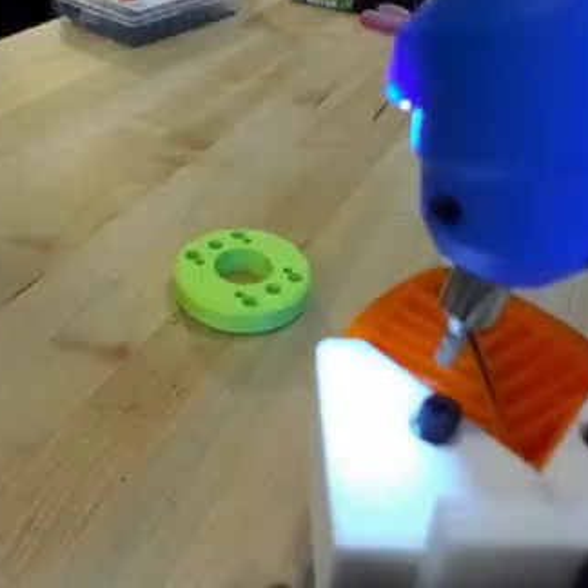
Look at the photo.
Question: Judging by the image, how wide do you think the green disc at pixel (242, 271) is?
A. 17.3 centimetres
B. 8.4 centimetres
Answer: B

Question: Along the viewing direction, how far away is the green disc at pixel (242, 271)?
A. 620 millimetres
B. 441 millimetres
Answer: B

